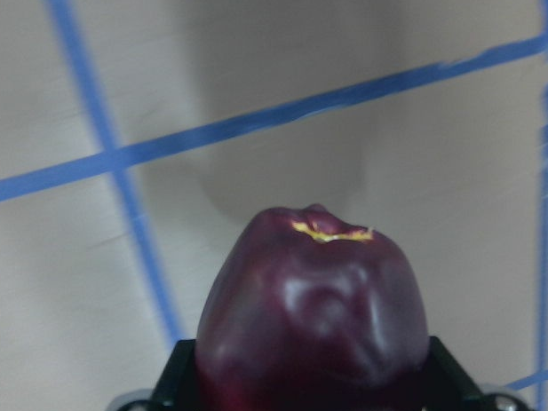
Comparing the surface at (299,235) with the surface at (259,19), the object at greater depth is the surface at (259,19).
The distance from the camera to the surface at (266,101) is 21.5 centimeters.
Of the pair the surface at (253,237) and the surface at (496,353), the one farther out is the surface at (496,353).
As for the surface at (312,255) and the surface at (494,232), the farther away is the surface at (494,232).
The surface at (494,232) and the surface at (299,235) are 18.0 centimeters apart.
